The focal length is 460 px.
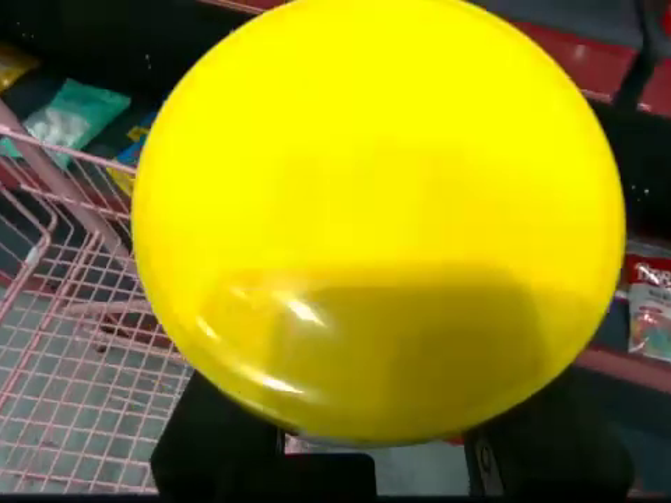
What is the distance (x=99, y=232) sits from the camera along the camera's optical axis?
62.2 centimetres

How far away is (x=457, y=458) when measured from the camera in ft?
3.378

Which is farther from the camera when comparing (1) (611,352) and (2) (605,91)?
(1) (611,352)

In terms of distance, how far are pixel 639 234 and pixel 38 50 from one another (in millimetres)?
1175

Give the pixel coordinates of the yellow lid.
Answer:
(379, 225)

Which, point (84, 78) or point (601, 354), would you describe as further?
point (84, 78)

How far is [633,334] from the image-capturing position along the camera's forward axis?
2.220 ft

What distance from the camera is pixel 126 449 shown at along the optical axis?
98.1 cm

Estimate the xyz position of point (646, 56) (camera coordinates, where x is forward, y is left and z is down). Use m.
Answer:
(0.367, -0.250, -0.157)

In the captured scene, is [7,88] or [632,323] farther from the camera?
[7,88]

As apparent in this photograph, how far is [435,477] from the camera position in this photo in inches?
39.65

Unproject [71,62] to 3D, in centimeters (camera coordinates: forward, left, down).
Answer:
(89.2, 51.8, -37.3)

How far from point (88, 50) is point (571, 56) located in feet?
2.797

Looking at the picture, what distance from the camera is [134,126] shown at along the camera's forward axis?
83.8 cm

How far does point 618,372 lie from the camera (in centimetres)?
67.6

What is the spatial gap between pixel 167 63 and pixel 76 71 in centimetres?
22.3

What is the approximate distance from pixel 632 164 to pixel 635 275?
0.193 meters

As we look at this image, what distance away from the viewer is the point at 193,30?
2.520 ft
